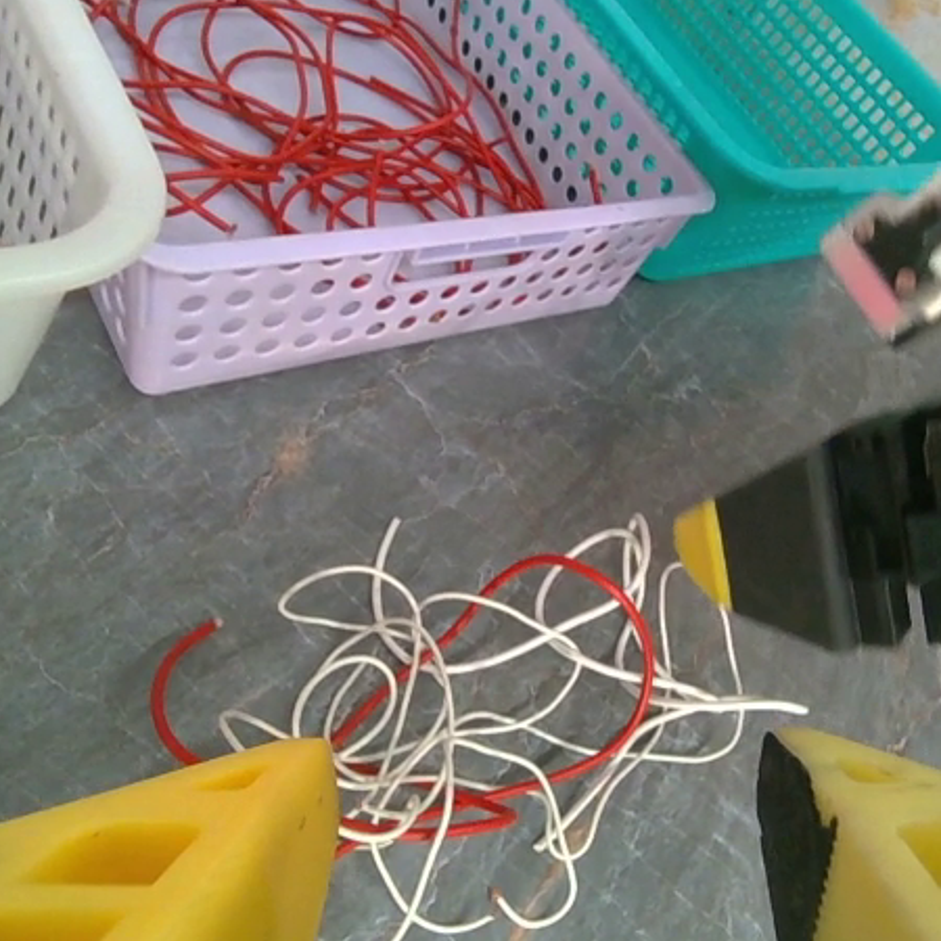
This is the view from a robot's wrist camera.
Operator: Distance the end effector must still advance to draw even with the white basket at pixel x=49, y=170? Answer in a sentence.
Robot: The forward distance from the fingertips along the approach axis to the white basket at pixel x=49, y=170 is 6.6 inches.
Operator: Should you shift left or right to be lined up with the white basket at pixel x=49, y=170? Answer in a sentence.
Robot: Horizontally, the white basket at pixel x=49, y=170 is offset from the gripper to the left.
Operator: wrist view, how much up or down to line the jaws with the white basket at pixel x=49, y=170? Answer in a sentence.
Robot: In the end effector frame, the vertical misalignment between the approach axis and the white basket at pixel x=49, y=170 is 1.9 inches up.
